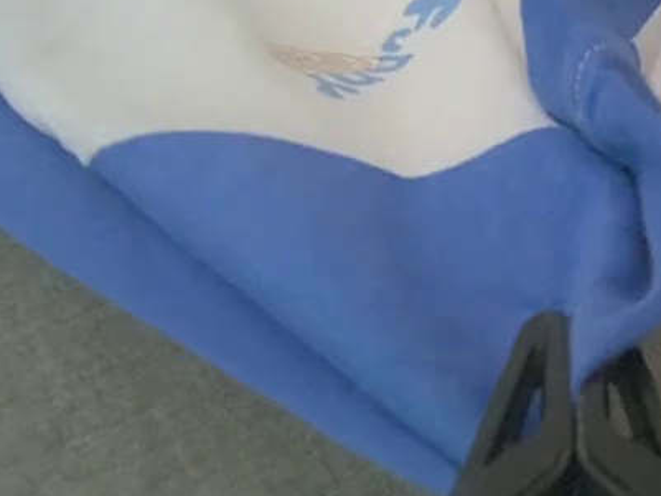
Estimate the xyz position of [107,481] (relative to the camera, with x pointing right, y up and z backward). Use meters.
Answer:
(-0.041, -0.045, -0.174)

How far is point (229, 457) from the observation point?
0.173 metres

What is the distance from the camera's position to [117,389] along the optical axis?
0.618ft

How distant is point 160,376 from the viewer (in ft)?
0.620

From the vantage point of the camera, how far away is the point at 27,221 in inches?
8.53

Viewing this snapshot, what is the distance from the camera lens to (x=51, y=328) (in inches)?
8.03

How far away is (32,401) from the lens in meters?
0.190

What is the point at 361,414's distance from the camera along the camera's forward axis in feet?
0.531

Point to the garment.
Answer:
(294, 40)

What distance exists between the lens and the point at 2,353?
20.1 cm

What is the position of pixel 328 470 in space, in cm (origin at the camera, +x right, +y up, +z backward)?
(0.0, -4.4, -16.7)
